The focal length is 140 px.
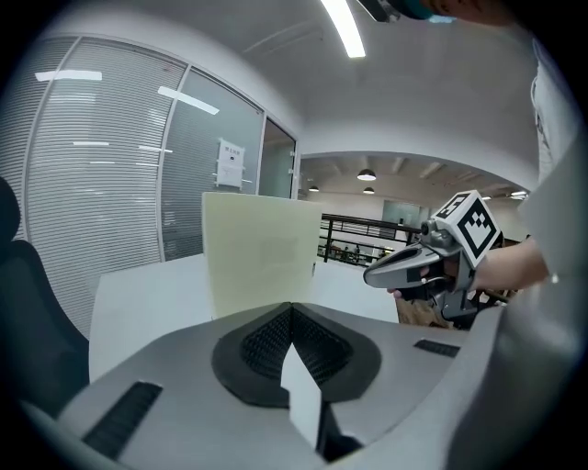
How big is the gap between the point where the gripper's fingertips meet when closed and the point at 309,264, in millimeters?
211

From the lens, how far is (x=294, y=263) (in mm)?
284

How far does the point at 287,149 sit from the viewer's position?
2271 mm

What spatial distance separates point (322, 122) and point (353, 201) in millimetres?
3791

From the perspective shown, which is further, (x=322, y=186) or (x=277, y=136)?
(x=322, y=186)

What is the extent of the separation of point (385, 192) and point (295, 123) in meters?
4.420

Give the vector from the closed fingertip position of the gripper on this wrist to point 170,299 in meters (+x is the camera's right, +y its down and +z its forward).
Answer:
(-0.391, 0.150, 0.223)

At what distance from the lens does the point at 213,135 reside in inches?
41.89

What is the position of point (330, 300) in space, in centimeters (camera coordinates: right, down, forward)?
(13.5, 22.7, 44.8)

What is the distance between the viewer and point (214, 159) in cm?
115.1

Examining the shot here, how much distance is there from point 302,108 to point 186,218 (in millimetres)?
2808

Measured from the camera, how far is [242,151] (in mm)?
1390

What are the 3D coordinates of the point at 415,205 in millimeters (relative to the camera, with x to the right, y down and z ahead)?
(4960, -1227, 4384)

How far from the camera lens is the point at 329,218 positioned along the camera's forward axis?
2.501 meters

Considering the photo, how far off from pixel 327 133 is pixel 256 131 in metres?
1.329

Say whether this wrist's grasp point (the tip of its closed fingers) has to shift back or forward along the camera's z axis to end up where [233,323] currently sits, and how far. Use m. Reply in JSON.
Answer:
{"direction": "back", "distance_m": 0.038}

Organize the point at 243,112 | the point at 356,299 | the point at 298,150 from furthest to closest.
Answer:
the point at 298,150 → the point at 243,112 → the point at 356,299

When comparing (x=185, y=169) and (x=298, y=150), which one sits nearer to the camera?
(x=185, y=169)

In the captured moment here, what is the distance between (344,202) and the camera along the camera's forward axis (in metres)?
5.422

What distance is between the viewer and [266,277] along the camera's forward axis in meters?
0.242

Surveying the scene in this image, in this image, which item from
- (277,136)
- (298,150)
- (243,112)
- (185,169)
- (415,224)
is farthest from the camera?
(415,224)

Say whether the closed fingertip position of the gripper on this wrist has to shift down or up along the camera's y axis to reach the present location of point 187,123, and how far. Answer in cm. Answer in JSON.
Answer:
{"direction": "up", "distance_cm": 102.5}

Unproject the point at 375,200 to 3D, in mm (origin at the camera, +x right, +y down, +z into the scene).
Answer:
(3300, -1391, 4894)

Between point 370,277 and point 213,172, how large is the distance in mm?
1497

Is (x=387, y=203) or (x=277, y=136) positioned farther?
(x=387, y=203)

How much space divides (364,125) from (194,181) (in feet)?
8.320

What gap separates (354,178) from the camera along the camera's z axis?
4.846 meters
